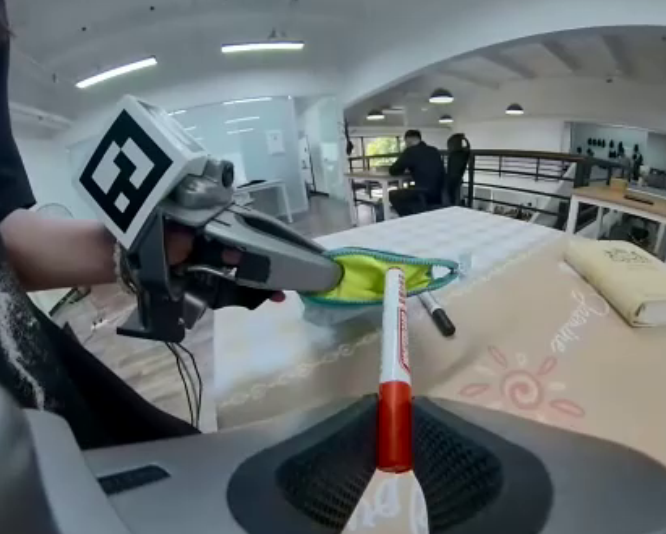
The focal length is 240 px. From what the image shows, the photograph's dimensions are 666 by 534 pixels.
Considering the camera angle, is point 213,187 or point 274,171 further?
point 274,171

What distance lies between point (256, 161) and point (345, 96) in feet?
7.087

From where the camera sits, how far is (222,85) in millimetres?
3959

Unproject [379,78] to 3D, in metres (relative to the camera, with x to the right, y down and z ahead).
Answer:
(0.611, -3.105, 3.457)

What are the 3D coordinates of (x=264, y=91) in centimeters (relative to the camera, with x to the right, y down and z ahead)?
(-141.7, -325.2, 419.2)

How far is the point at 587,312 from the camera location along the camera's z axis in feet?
0.692

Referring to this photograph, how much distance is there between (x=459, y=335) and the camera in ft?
0.808

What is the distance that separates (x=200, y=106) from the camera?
4.053 metres

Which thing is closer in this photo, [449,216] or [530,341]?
[530,341]

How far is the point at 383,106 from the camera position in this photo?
15.599 ft

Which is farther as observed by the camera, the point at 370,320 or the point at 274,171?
the point at 274,171

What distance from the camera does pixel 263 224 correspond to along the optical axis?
0.707ft

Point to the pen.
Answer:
(392,343)

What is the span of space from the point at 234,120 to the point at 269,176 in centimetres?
125.8

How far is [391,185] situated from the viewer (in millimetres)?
2705

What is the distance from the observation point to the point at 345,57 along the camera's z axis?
4.084 m

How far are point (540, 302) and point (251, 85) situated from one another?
5.458 metres

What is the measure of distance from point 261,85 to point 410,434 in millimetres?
5509
